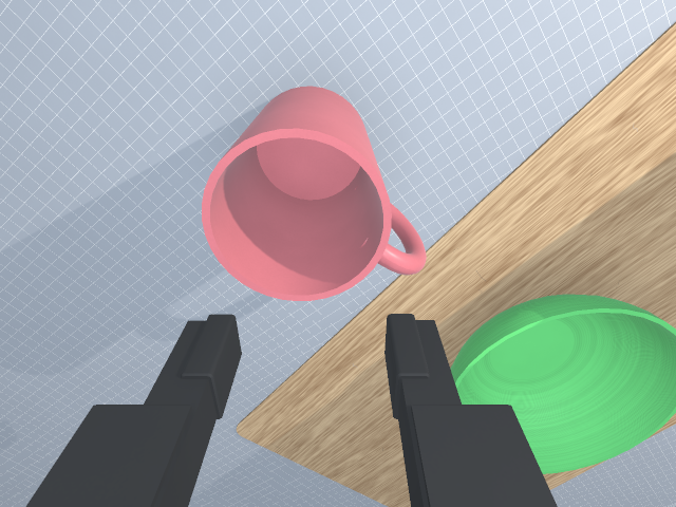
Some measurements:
> For the mug at 304,202 and the spot at 359,155, whose distance to the camera is larger? Tell me briefly.
It's the mug at 304,202.
> Would the spot at 134,80 be farther from the viewpoint than the bowl at 574,375? Reply YES or NO.
NO
> Quick one: depth of the spot at 144,12? I need it in cm. Tell me briefly.
Roughly 20.3cm from the viewpoint.
> What's farther from the viewpoint: the spot at 481,207 or the spot at 601,371? Tell me briefly.
It's the spot at 601,371.
> What is the depth value of the spot at 40,447? I need it in cm. Tell me briefly.
Its depth is about 37.6cm.
> what depth is the spot at 276,164 at
I need it in cm. Tell me briefly.
The spot at 276,164 sits about 23.9cm away.
> How much distance lies between the spot at 481,207 and the mug at 304,202, point to point? I need it in cm. Tell me briefly.
11.5cm or so.
> I'd like to know the distance between the spot at 359,155 and the bowl at 574,375. I need it in cm. Tell me briefly.
29.9cm
